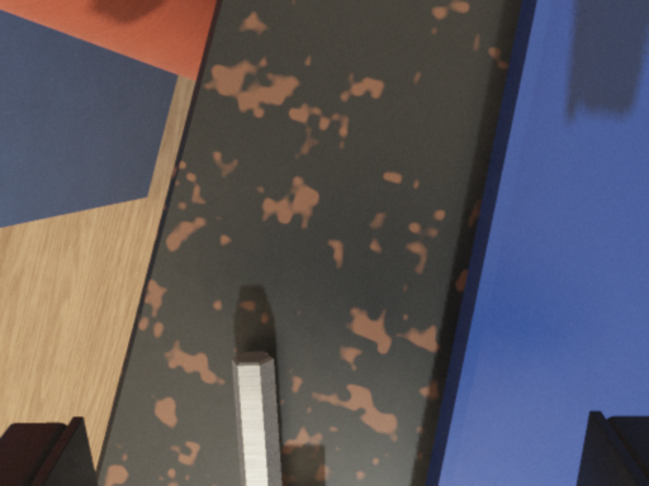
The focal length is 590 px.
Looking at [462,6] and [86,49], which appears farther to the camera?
[86,49]

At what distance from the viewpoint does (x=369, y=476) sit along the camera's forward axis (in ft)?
0.469

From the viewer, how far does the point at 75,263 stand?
986mm

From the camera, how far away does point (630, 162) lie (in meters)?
0.123

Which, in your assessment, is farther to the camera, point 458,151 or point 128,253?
point 128,253

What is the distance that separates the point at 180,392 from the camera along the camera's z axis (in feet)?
0.473

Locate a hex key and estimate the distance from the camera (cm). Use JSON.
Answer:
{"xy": [256, 419], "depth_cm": 13.4}

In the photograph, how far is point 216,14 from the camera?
0.427 ft

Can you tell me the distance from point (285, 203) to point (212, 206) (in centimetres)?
1.7

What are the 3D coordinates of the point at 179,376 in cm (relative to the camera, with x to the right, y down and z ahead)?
(-3.5, 3.3, 14.4)

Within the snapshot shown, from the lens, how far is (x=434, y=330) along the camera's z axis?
136 millimetres

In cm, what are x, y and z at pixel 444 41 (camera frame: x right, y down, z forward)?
(2.6, -4.3, 12.6)

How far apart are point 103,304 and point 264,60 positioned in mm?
945

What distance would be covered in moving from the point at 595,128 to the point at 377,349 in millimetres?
68

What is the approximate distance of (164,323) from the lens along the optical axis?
0.142 meters

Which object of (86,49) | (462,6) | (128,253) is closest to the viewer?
(462,6)

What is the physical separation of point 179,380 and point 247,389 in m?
0.021

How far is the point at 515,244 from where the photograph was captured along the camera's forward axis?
12.8 centimetres
